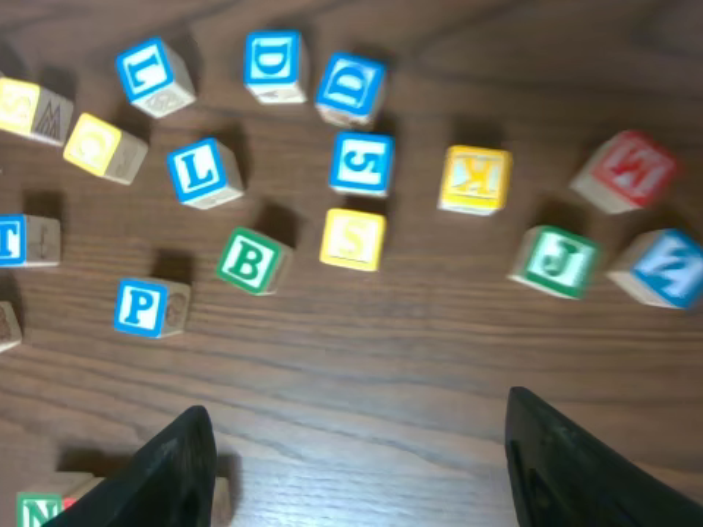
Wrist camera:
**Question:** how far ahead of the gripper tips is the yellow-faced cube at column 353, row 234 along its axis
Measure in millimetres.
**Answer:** around 166mm

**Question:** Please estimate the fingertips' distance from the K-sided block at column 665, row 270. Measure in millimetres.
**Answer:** around 212mm

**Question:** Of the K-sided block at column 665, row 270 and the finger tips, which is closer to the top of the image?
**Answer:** the K-sided block at column 665, row 270

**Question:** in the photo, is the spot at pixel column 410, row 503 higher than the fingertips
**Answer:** no

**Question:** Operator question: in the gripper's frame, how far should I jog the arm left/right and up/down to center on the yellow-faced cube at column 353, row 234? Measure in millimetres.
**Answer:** 4mm to the right, then 22mm down

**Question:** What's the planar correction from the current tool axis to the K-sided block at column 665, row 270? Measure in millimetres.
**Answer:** 157mm to the right, then 29mm down

